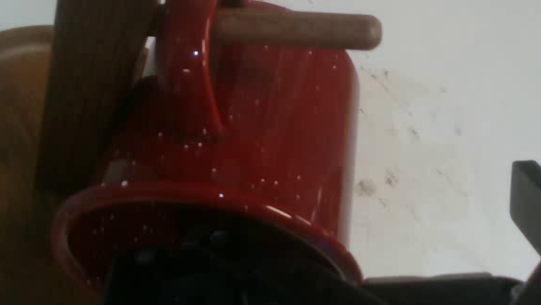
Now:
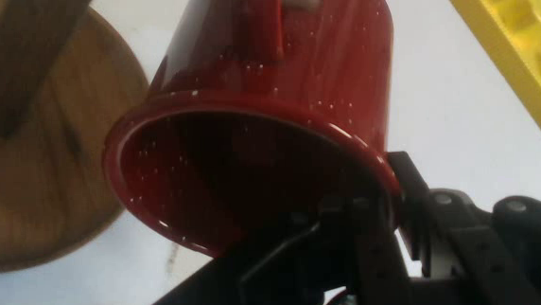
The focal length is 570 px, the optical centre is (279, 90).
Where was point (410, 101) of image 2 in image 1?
[513, 110]
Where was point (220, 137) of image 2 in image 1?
hidden
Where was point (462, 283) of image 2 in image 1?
on the gripper
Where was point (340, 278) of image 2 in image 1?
out of view
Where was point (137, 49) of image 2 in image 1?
hidden
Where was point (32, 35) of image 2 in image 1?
[78, 103]
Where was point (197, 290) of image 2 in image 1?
on the gripper
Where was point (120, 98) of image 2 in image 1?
hidden
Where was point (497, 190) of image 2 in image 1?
out of view
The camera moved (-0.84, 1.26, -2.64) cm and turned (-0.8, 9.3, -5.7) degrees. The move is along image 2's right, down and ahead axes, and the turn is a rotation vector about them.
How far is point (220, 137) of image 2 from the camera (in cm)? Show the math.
In image 1: hidden, so can't triangulate
Estimated depth: about 22.0 cm
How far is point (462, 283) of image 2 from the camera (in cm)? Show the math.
In image 1: it moves with the camera, so can't triangulate
Estimated depth: about 10.8 cm
